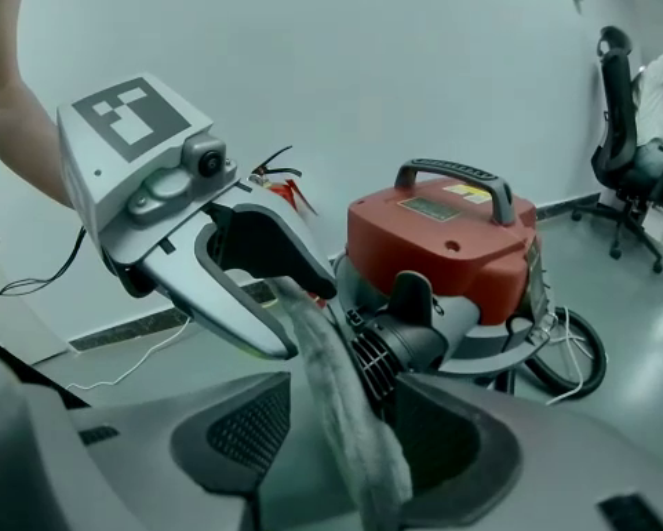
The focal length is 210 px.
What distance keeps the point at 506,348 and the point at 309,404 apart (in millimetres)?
448

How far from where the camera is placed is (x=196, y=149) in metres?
0.099

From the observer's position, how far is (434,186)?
25.6 cm

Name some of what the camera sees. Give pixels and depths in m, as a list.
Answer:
- connector (400, 322): 0.150 m

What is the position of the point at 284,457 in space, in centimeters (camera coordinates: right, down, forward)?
(-10.7, 42.2, 35.0)

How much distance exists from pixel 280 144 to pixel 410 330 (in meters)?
0.537

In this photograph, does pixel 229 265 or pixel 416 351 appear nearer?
pixel 416 351

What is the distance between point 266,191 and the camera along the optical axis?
15.5 centimetres

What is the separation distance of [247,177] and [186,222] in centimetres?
48.1

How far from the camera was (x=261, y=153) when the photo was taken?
1.614ft

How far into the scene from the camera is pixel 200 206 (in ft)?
0.382

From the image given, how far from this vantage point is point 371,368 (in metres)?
0.136

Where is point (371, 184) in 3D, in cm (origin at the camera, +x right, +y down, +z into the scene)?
(12.1, -24.9, 60.2)

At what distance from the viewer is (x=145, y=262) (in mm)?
87

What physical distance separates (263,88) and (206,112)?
0.153 metres

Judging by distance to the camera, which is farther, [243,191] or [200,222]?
[243,191]

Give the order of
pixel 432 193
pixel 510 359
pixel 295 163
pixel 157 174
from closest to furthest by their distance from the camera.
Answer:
1. pixel 157 174
2. pixel 510 359
3. pixel 432 193
4. pixel 295 163

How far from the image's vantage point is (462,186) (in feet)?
0.825
